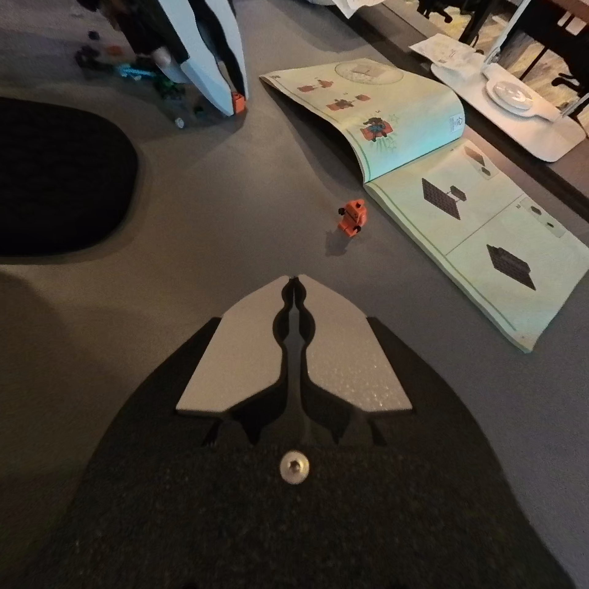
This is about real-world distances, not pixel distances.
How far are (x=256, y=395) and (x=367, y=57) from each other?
0.479 metres

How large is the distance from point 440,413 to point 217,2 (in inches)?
12.70

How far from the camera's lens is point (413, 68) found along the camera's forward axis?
366 mm

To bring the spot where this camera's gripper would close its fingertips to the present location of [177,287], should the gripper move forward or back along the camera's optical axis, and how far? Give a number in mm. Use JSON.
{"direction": "forward", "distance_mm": 26}

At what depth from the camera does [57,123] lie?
7.22 inches

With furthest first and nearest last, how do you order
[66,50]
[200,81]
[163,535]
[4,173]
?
[66,50]
[200,81]
[4,173]
[163,535]

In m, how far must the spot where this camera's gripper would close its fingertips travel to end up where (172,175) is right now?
0.152

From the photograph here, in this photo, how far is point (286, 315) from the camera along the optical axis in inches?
3.93

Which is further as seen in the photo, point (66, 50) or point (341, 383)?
point (66, 50)

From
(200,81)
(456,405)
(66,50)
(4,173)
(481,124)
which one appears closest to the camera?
(456,405)

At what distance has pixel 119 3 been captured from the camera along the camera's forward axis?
17.9 cm

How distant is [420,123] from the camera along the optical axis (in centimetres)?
26.3

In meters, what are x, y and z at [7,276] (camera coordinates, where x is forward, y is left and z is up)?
(0.153, 0.178, 0.011)

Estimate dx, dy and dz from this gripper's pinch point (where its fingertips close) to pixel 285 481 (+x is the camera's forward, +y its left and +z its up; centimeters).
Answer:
(-9.6, 0.2, -4.5)

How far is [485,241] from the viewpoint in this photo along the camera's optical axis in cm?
24.1

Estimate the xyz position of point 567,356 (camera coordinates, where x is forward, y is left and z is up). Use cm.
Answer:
(20.7, -22.8, -5.1)

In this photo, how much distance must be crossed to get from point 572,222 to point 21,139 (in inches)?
20.60

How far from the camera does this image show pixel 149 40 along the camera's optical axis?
0.191 meters

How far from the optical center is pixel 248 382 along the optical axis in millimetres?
71

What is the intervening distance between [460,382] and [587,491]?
0.334 ft

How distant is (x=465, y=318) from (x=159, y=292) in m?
0.235

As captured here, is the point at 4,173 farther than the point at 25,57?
No

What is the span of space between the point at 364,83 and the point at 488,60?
26.4cm

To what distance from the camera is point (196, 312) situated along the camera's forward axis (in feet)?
0.544

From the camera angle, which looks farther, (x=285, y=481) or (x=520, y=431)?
(x=520, y=431)

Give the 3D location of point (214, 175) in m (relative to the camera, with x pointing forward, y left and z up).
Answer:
(0.216, 0.070, 0.104)

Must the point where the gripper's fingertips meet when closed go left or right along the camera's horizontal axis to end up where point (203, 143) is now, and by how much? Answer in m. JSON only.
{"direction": "left", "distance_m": 0.085}
